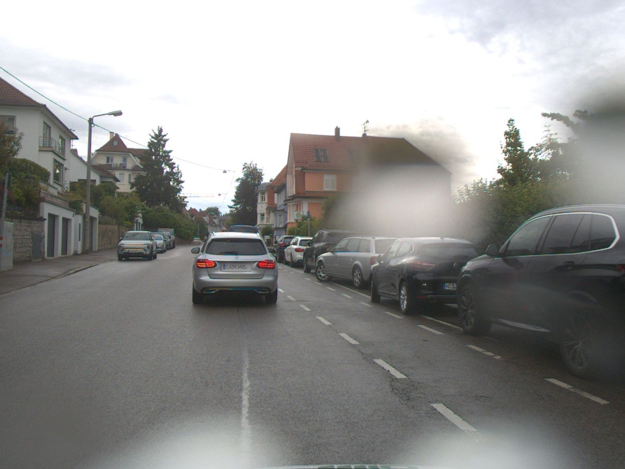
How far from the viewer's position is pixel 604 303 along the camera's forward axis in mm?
6178

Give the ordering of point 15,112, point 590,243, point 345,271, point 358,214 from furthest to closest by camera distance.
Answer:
point 15,112
point 358,214
point 345,271
point 590,243

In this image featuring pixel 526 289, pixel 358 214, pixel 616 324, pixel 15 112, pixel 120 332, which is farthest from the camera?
pixel 15 112

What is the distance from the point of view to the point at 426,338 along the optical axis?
27.7ft

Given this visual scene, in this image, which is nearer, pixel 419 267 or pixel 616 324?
pixel 616 324

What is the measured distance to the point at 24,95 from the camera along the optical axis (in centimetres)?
5351

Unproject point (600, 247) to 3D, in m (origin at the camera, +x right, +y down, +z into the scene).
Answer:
(3.00, 0.13, 6.47)

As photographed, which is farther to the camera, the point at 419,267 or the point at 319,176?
the point at 319,176

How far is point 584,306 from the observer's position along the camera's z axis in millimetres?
6588

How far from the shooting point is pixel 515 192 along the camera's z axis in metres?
15.8

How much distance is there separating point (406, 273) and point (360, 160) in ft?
200

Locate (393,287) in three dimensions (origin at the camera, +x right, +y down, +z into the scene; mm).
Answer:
(1686, 1054, 13100)

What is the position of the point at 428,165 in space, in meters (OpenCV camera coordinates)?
(13.51, -7.67, 73.14)

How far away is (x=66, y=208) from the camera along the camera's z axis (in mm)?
34844

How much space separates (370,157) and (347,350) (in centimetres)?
6650

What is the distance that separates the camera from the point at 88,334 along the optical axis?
9.07 meters

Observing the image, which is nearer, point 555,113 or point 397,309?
point 397,309

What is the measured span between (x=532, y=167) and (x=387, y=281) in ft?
24.3

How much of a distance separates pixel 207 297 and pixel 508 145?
36.1ft

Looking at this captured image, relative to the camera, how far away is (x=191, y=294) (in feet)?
47.6

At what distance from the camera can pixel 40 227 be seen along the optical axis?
2909 cm

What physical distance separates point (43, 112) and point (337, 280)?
43228mm

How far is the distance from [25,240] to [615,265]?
24.6 meters
